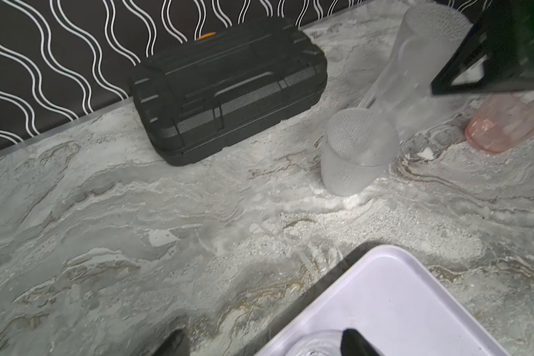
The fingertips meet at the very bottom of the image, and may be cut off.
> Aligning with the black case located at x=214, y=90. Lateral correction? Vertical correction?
6.2 cm left, then 6.7 cm up.
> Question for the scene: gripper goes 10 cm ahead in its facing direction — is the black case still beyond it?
Yes.
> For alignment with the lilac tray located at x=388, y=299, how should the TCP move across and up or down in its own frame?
12.3 cm right, then 10.8 cm down.
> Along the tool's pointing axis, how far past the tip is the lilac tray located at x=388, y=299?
~11.9 cm.
